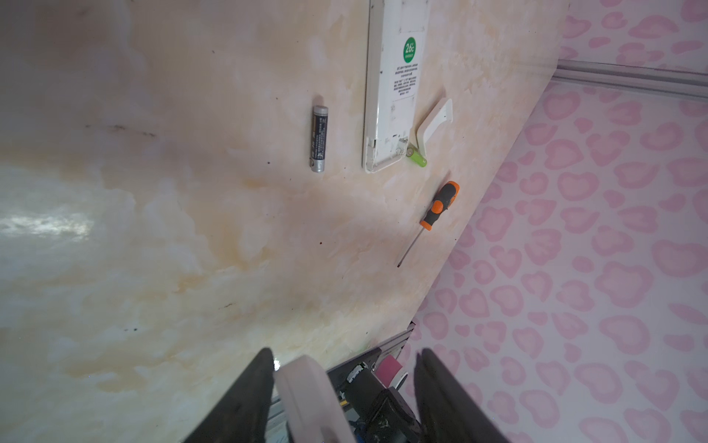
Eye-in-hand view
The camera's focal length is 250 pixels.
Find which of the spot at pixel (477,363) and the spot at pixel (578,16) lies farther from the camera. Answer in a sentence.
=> When the spot at pixel (477,363) and the spot at pixel (578,16) are compared by camera distance, the farther is the spot at pixel (477,363).
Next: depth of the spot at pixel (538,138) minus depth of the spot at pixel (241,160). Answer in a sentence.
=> Along the viewing axis, the spot at pixel (538,138) lies beyond the spot at pixel (241,160) by 489 mm.
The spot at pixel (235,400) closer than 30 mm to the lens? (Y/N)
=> N.
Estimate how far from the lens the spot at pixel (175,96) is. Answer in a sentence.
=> The distance from the camera to the spot at pixel (175,96) comes out to 114 mm.
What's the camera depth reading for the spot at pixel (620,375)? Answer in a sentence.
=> The distance from the camera to the spot at pixel (620,375) comes out to 509 mm.
